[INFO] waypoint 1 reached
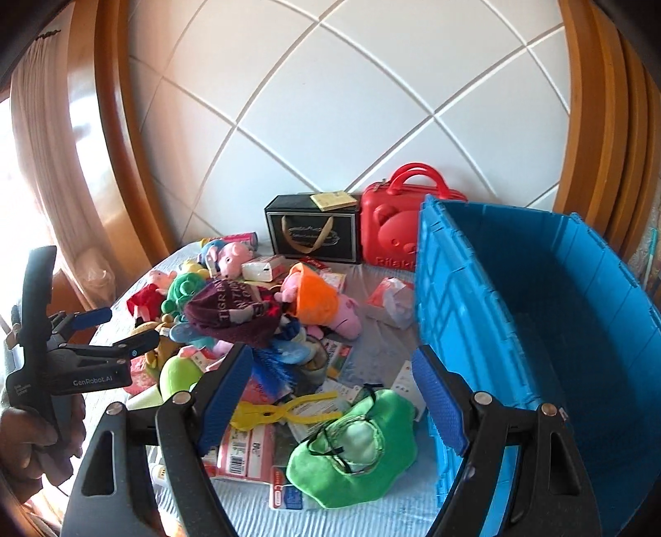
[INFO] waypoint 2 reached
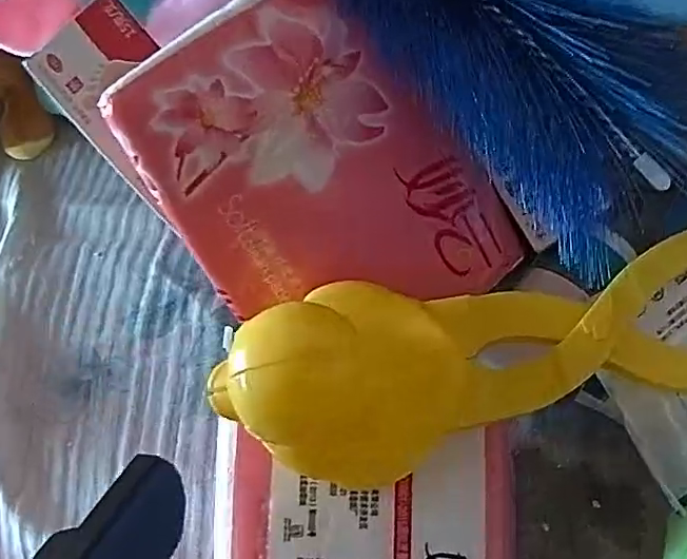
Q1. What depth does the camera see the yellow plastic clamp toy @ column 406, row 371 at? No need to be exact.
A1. 150 millimetres

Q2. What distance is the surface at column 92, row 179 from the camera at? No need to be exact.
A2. 305 millimetres

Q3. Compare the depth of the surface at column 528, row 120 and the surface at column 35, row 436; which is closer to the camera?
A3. The surface at column 528, row 120

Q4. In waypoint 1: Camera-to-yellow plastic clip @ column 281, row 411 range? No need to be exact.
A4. 378 millimetres

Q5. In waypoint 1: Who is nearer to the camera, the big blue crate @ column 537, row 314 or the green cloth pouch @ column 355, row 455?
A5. The green cloth pouch

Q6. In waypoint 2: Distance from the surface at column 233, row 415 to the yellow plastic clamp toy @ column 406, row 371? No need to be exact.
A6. 43 millimetres

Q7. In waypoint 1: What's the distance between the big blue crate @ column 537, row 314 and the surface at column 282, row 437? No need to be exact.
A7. 659 millimetres

